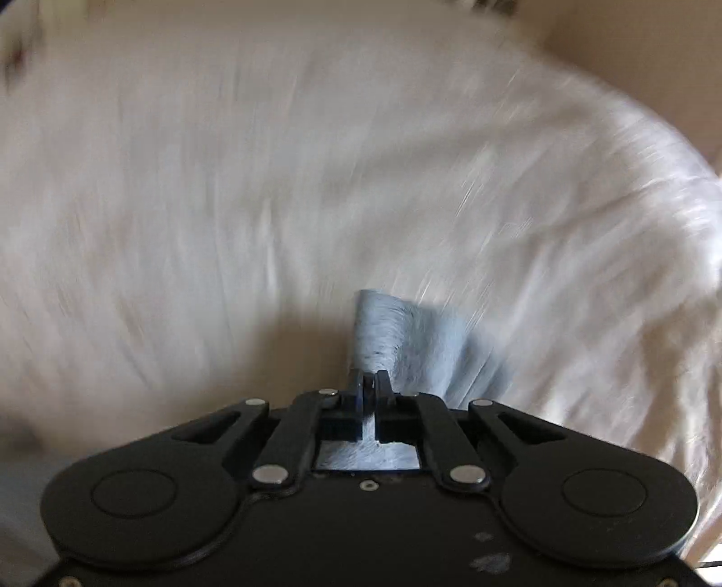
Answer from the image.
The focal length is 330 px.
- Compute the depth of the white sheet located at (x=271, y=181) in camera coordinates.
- Somewhere near 23.5 centimetres.
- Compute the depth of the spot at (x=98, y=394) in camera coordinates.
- Somewhere near 15.5 centimetres.
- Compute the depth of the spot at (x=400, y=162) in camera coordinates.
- Somewhere near 25.5 centimetres.
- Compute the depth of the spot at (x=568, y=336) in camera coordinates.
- Somewhere near 21.1 centimetres.
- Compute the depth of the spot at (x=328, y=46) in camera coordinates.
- Somewhere near 39.3 centimetres.
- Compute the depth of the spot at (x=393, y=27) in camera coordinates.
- Somewhere near 47.6 centimetres.
